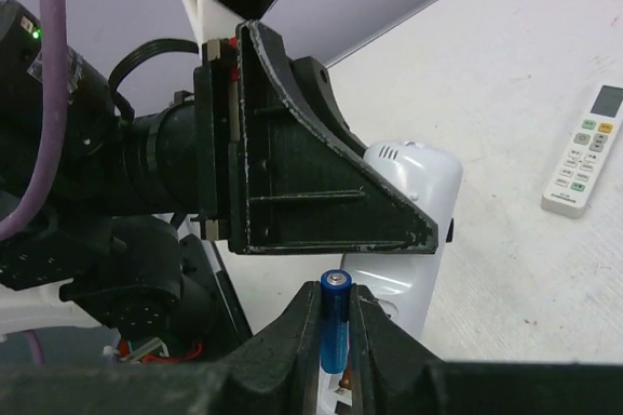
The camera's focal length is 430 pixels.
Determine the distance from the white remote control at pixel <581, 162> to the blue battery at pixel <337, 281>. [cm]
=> 32.9 cm
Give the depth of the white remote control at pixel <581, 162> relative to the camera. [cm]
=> 37.6 cm, roughly.
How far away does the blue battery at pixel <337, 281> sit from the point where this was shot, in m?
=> It's roughly 0.141 m from the lens.
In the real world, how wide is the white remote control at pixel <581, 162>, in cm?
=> It's about 3.3 cm across.
